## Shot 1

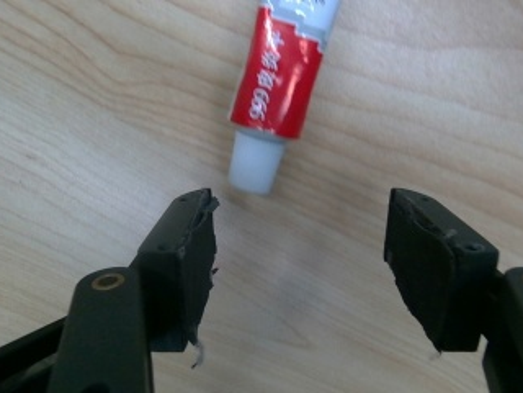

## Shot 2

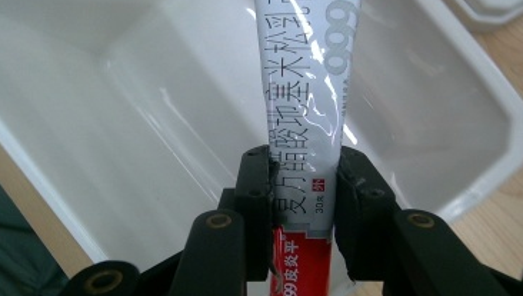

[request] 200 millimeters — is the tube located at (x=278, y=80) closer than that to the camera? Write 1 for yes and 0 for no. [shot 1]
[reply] 1
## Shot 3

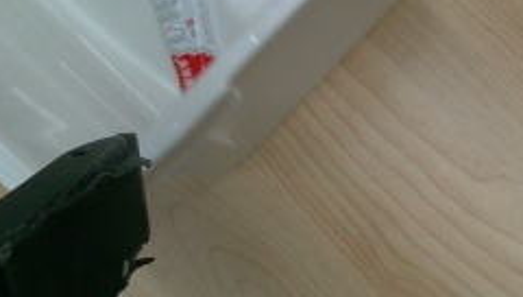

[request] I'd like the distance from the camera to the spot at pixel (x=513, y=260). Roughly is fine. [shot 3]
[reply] About 213 millimeters
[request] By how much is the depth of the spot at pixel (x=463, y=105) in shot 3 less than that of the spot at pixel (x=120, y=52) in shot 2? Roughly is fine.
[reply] 46 millimeters
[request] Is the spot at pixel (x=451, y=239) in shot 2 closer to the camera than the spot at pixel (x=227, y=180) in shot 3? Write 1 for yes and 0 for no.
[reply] 1
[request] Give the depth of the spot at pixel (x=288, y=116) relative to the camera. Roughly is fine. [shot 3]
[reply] About 240 millimeters
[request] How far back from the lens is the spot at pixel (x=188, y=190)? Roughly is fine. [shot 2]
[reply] About 264 millimeters
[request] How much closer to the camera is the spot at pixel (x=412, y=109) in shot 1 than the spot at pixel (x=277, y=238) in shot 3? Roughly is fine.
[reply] 123 millimeters
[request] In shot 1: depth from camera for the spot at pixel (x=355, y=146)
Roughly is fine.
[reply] About 118 millimeters
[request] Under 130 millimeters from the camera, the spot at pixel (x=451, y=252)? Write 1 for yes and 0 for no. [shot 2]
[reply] 1
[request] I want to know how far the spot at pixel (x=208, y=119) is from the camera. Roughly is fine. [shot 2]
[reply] About 260 millimeters
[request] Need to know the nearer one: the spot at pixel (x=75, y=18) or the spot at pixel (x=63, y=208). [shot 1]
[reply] The spot at pixel (x=75, y=18)
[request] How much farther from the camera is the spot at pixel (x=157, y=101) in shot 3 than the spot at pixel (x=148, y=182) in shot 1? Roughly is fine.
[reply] 129 millimeters
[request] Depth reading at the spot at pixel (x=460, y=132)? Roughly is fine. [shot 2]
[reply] About 222 millimeters
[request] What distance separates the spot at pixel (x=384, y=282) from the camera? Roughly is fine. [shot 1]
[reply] About 136 millimeters
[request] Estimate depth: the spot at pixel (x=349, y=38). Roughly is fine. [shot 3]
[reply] About 218 millimeters
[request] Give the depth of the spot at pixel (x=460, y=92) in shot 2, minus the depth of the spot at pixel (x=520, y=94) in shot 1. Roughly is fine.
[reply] 97 millimeters
